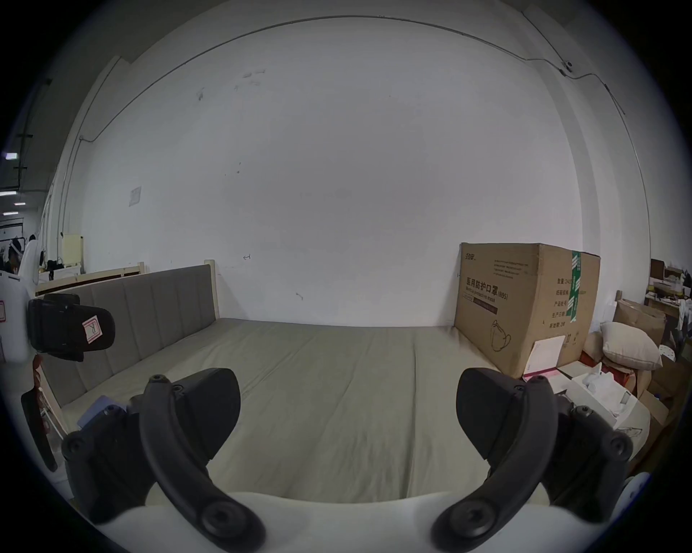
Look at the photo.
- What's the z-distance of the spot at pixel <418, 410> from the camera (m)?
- Its depth is about 0.469 meters.
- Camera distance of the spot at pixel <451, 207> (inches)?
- 40.5 inches.
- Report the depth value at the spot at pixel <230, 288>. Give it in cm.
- The depth is 117.3 centimeters.
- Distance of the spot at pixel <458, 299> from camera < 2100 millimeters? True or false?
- True
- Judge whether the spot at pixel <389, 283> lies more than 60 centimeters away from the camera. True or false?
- True
